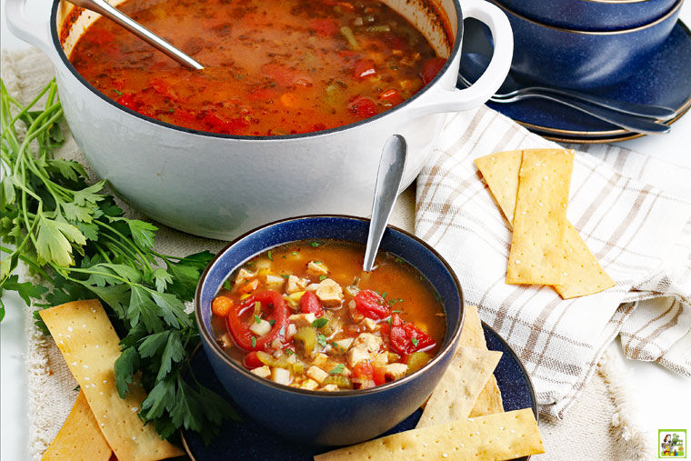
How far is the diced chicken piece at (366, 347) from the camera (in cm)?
84.1
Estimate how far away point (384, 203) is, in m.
0.932
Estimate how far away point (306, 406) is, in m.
0.827
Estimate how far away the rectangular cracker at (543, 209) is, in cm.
101.2
